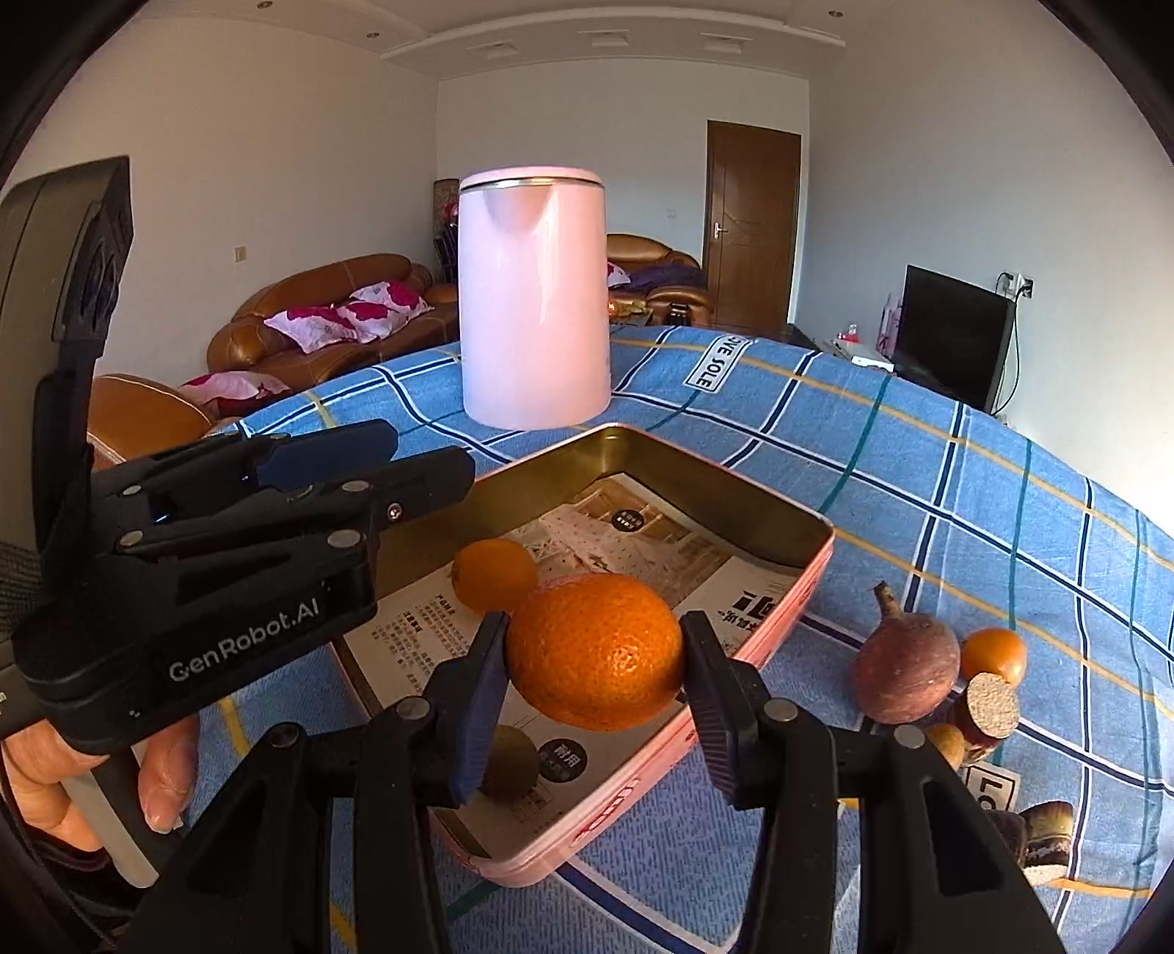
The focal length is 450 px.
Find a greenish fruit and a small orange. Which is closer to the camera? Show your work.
Greenish fruit: pixel (511, 764), depth ≈ 13.8 cm
Small orange: pixel (494, 574), depth ≈ 17.4 cm
Comparison: 13.8 < 17.4
Closer to the camera: greenish fruit
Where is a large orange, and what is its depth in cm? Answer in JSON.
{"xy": [596, 650], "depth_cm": 9.4}
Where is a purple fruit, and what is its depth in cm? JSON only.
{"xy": [907, 666], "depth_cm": 13.1}
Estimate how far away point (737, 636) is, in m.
0.187
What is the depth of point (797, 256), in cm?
352.2
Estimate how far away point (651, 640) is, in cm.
9.6
